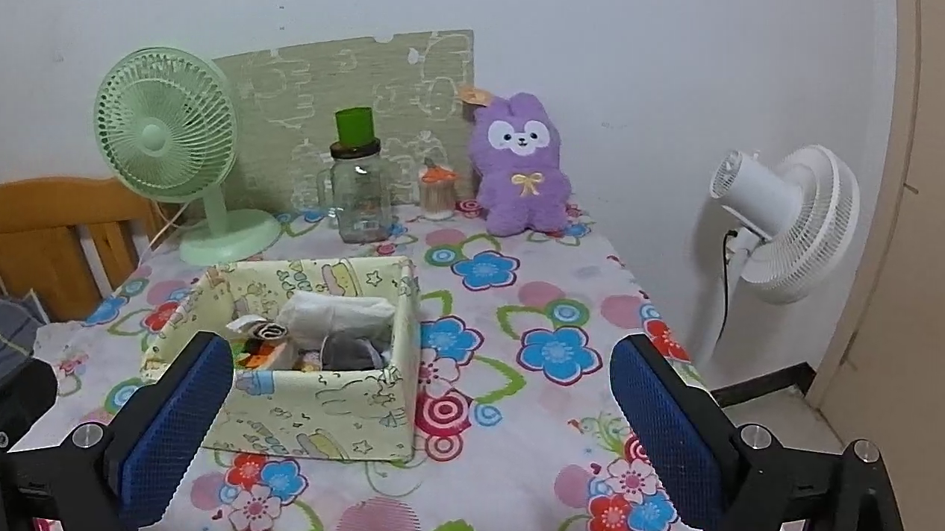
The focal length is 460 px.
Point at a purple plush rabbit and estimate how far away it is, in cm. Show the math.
Position in the image: (525, 189)
Endpoints: (478, 172), (558, 159)
Span in pixels = √((558 - 478)² + (172 - 159)²) = 81 px
Real span ≈ 11.8 cm
Distance = focal length · real span / span in pixels = 460 · 11.8 / 81 = 67.0 cm
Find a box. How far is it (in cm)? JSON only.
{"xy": [272, 411], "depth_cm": 28.4}
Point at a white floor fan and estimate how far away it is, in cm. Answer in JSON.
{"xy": [795, 209], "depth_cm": 56.9}
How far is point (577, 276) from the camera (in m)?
0.526
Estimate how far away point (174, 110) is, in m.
0.499
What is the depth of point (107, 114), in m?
0.496
